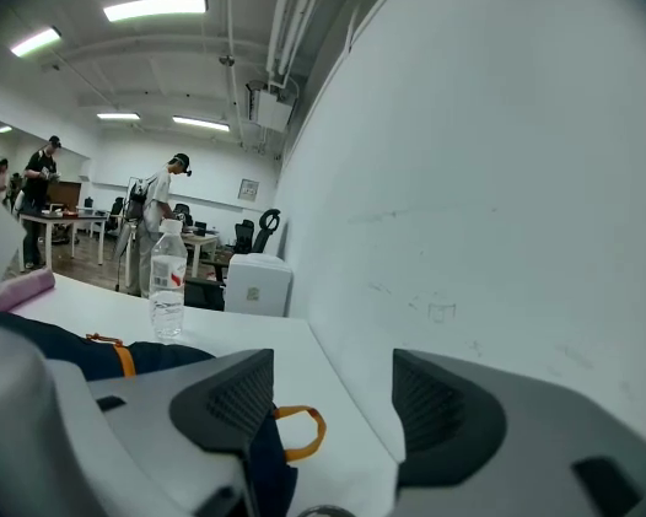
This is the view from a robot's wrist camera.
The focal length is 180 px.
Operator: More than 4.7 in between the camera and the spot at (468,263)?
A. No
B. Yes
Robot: B
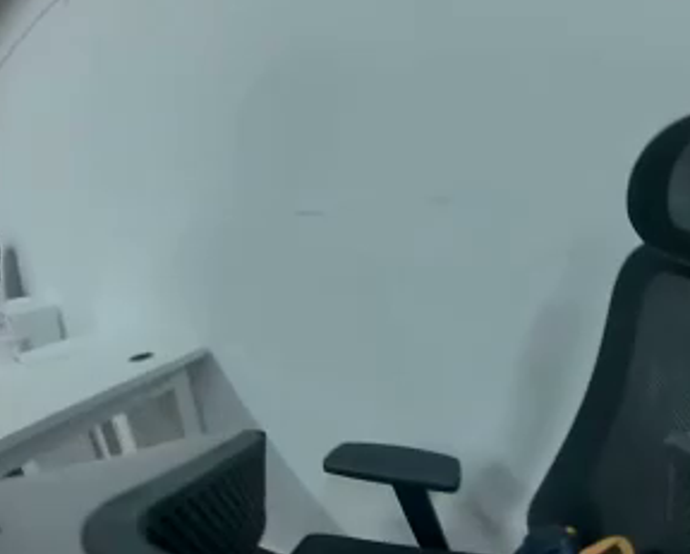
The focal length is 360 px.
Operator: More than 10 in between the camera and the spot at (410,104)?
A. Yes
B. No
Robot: A
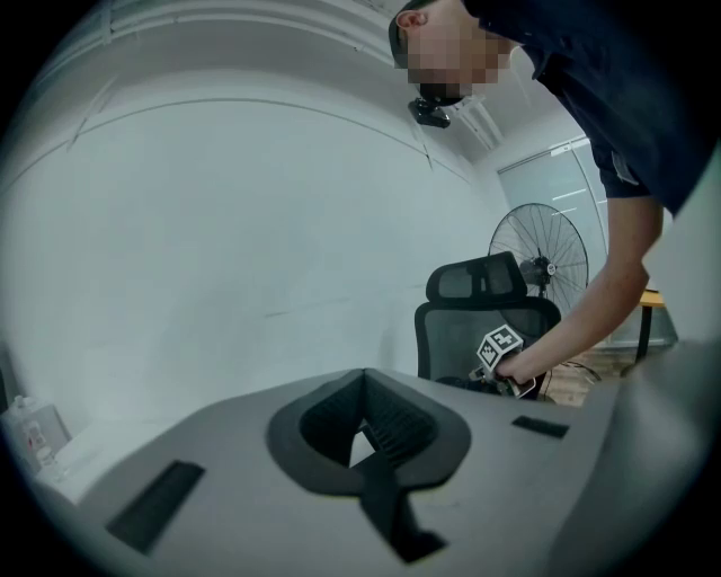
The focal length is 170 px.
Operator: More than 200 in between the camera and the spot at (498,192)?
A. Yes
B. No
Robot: B
